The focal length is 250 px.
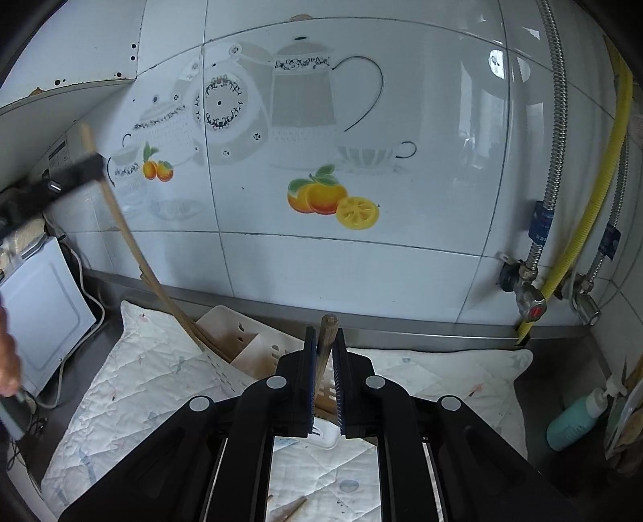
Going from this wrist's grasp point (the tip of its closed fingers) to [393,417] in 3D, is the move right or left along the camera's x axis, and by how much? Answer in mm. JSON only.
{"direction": "right", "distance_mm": 20}

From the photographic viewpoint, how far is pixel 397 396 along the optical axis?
71 millimetres

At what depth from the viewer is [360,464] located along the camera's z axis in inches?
9.76

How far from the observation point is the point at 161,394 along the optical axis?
0.314 meters

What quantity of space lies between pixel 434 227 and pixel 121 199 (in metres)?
0.467

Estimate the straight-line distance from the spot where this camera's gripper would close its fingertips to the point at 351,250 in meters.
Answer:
0.169

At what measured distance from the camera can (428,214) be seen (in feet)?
0.786

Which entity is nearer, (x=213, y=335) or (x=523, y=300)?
(x=523, y=300)

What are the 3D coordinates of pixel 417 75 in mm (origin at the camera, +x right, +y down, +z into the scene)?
(91, -186, 163)

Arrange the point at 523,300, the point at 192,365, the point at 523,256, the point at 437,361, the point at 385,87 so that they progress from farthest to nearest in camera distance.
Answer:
the point at 192,365 → the point at 437,361 → the point at 523,256 → the point at 523,300 → the point at 385,87

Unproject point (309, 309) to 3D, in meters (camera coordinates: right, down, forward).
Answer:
(-0.016, 0.051, 0.344)

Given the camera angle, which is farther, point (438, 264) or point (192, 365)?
point (192, 365)

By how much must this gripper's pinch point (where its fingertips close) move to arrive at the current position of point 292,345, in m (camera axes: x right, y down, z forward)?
(-0.032, 0.043, 0.134)

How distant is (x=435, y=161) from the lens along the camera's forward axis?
0.683 ft

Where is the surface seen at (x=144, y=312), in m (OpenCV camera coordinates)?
(-0.343, 0.076, 0.390)

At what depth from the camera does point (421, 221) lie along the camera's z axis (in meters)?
0.246

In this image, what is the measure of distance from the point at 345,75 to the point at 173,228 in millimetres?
300

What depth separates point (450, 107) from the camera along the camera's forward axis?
0.173m

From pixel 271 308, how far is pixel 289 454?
21.0 cm

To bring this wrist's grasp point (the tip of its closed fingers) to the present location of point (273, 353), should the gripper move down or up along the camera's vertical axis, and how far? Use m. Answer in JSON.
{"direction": "down", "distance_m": 0.059}

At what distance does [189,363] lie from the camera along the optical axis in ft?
1.230

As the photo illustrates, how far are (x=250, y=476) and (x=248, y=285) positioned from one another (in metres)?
0.316

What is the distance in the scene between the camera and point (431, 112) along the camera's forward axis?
0.182m

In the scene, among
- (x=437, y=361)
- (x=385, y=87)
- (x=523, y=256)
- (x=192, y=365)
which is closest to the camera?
(x=385, y=87)

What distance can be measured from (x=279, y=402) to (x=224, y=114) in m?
0.275

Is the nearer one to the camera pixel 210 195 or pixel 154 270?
pixel 210 195

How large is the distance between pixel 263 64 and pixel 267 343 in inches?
12.29
